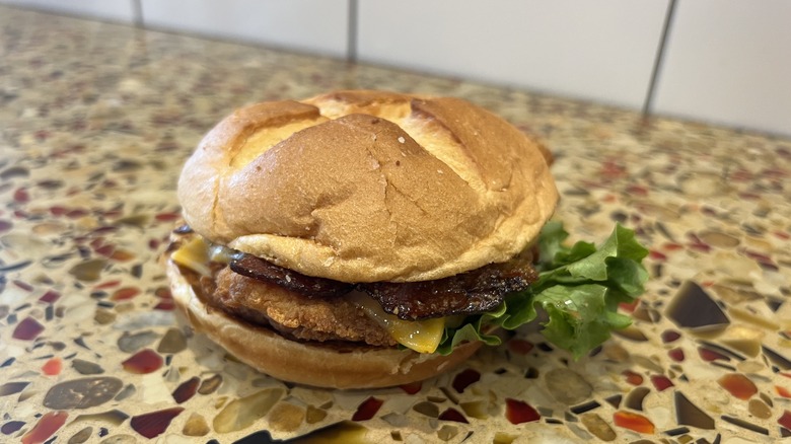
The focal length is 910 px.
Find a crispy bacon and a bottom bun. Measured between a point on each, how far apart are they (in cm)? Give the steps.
Crispy bacon: at (407, 294), depth ~ 26.3 cm
Bottom bun: at (307, 355), depth ~ 27.0 cm
Offset across the image ~ 3.5 cm
Depth offset = 27.0 - 26.3 = 0.7 cm
Straight-line distance = sqrt(offset across the image**2 + depth offset**2) = sqrt(3.5**2 + 0.7**2) = 3.6 cm
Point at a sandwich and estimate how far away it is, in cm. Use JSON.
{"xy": [384, 240], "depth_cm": 25.8}
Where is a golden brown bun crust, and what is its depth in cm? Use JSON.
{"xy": [370, 186], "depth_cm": 26.5}
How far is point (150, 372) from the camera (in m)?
0.29
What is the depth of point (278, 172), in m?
0.27
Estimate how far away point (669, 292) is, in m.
0.34
